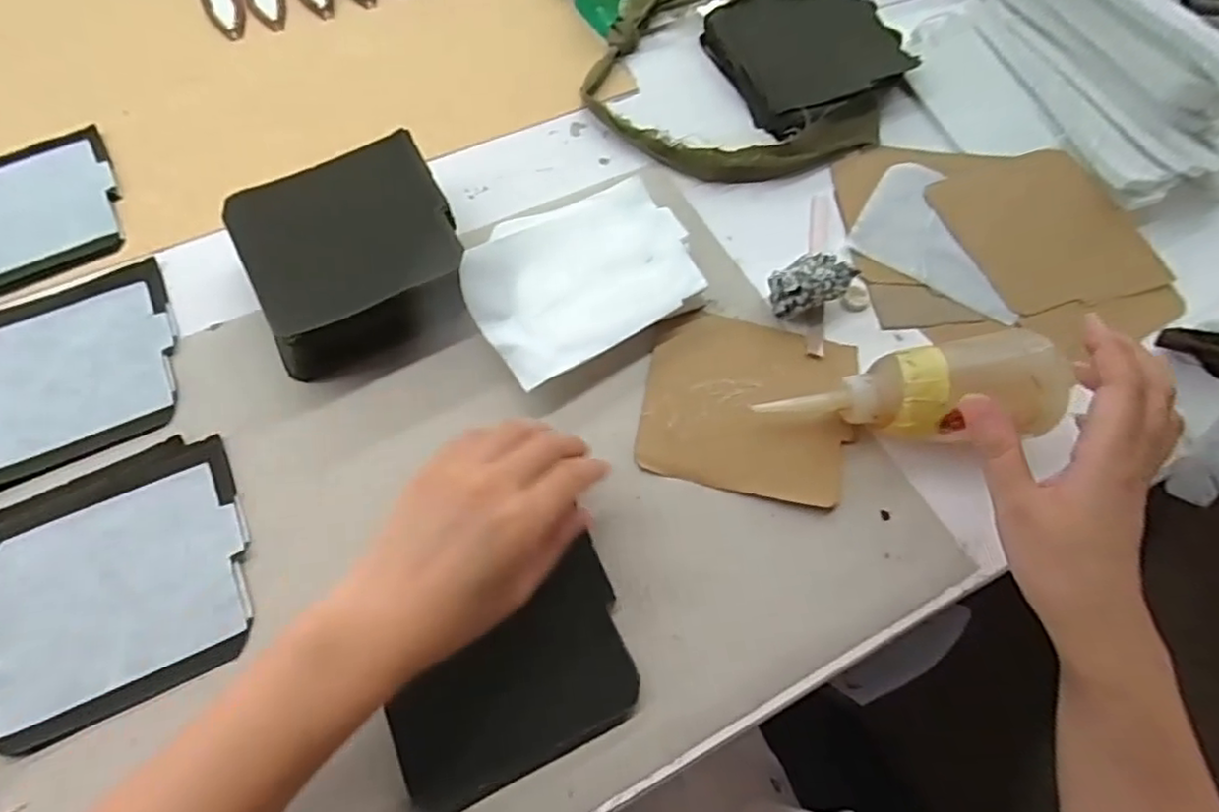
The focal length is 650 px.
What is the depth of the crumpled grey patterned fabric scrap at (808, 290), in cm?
45.9
